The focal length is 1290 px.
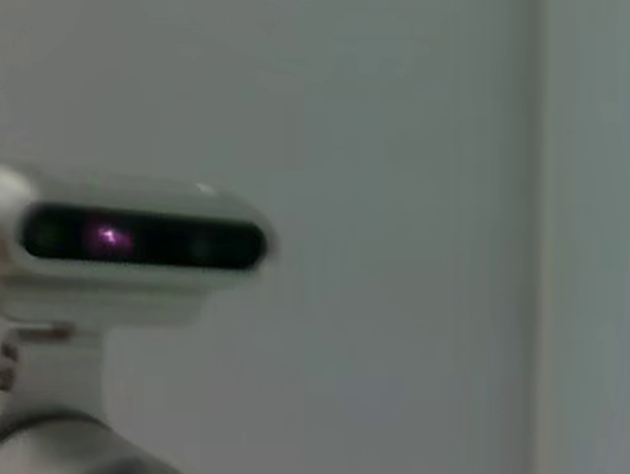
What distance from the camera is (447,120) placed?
2.766 feet

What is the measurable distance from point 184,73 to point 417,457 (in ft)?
0.942

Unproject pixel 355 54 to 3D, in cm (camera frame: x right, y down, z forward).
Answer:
(2.5, -11.6, 81.9)

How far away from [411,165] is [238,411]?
190 millimetres

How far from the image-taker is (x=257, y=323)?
803 millimetres

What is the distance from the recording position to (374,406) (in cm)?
83.2

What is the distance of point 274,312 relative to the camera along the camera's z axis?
0.807 metres

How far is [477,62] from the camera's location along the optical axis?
850 mm

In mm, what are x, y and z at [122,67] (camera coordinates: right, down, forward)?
(-111, -99, 767)

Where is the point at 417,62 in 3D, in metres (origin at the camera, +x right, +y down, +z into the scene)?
(0.066, -0.113, 0.834)

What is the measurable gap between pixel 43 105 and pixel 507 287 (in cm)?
32.0

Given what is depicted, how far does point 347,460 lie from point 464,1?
1.011 ft

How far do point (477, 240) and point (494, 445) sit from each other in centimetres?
13.8

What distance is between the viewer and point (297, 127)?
808 mm

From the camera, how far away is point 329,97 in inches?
32.07

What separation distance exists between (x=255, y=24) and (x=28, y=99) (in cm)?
14.1

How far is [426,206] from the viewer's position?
2.753 feet

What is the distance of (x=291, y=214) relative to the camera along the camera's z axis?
808 mm
